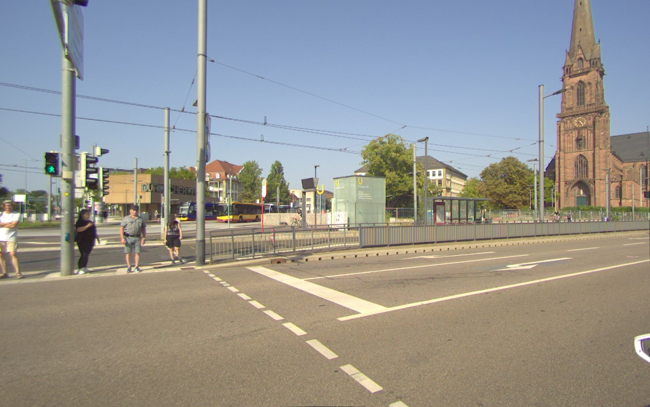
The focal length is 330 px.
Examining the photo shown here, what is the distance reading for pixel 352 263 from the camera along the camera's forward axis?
376 inches

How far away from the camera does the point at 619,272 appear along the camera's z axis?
7.95 meters

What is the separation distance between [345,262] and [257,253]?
3.17 metres

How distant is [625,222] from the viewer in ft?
89.5

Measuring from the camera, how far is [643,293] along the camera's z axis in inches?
235

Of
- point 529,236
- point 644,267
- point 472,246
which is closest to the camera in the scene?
point 644,267

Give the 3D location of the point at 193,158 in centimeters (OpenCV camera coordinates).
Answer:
(-399, -134, 991)

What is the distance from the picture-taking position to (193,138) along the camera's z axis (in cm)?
971

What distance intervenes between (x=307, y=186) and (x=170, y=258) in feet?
42.8

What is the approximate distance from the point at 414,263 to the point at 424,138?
758cm

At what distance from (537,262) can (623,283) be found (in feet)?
8.65

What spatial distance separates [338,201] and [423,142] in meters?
13.2

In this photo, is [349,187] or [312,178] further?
[349,187]

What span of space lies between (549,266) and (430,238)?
7.16m

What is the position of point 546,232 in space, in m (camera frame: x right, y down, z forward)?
(13.41, 1.58, 20.41)

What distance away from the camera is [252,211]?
54305 millimetres

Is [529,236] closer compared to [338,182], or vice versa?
[529,236]

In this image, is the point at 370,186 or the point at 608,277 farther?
the point at 370,186

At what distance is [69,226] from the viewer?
8.53 metres

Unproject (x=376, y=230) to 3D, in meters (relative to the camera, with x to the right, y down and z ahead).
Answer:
(1.96, 0.95, 13.44)

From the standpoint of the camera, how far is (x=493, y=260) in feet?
32.8

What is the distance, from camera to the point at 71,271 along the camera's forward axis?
8.45m

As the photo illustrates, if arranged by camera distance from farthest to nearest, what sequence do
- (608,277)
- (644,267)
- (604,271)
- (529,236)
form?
(529,236) → (644,267) → (604,271) → (608,277)
